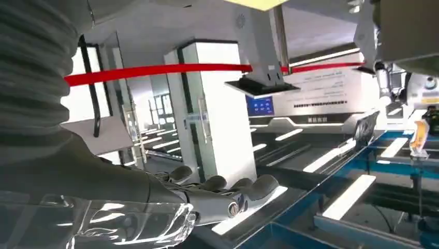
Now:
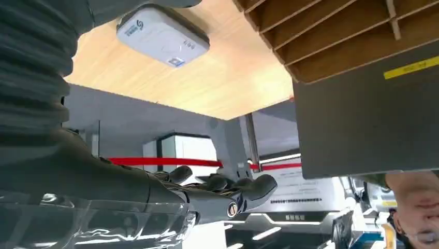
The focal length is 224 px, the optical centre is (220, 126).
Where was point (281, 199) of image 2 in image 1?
[305, 103]
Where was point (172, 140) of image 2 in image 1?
[193, 47]
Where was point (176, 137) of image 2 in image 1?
[197, 44]
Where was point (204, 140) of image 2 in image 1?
[228, 45]
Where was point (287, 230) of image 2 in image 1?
[309, 131]
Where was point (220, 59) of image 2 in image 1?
out of view
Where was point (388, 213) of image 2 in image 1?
[424, 111]
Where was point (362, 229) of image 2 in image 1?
[384, 128]
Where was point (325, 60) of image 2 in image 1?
out of view
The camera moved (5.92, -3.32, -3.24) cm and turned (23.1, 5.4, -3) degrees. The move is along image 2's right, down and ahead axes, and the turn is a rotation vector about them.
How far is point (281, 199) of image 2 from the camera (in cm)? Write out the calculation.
In image 1: (305, 103)
Lens distortion: small
Without the rotation = (305, 103) rotated by (-23.1, -5.4, 3) degrees = (283, 199)
Shift in x = 283 − 281 = 2 px, too small to triangulate
Depth by eye ≈ 770.4 cm
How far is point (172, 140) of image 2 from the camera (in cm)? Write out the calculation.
In image 1: (193, 47)
Lens distortion: small
Without the rotation = (193, 47) rotated by (-23.1, -5.4, 3) degrees = (175, 138)
Shift in x = 175 − 172 = 3 px, too small to triangulate
Depth by eye ≈ 391.3 cm
